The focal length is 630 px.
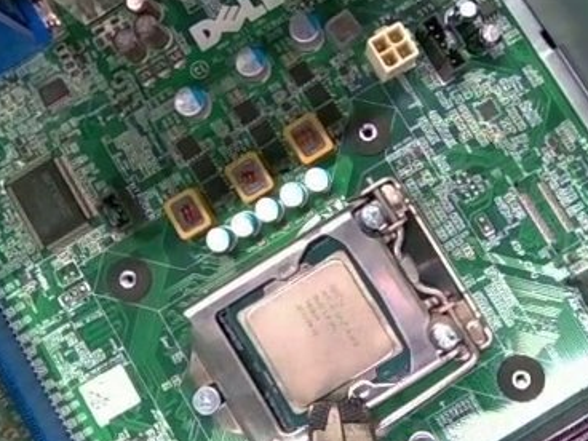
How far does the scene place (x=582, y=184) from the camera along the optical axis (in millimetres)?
165

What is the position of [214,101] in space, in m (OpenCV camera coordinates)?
(-0.022, -0.033, 0.171)

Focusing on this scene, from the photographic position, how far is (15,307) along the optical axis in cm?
17.4

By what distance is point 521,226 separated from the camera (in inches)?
6.54

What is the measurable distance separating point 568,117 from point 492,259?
0.141 ft

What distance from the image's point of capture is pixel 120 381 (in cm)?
17.2

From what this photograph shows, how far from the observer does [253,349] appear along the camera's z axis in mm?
167

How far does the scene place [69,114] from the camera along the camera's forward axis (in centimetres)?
17.3

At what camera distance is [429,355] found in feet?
0.534

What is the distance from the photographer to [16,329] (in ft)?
0.571

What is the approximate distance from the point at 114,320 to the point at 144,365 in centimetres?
1.4

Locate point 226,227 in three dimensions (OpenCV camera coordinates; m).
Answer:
(-0.018, 0.002, 0.166)

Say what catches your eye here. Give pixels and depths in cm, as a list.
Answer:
- green motherboard (272, 58): 17.0 cm
- cpu (318, 331): 16.2 cm

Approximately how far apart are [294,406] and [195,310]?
0.035m

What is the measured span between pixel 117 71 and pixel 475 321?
0.117 m
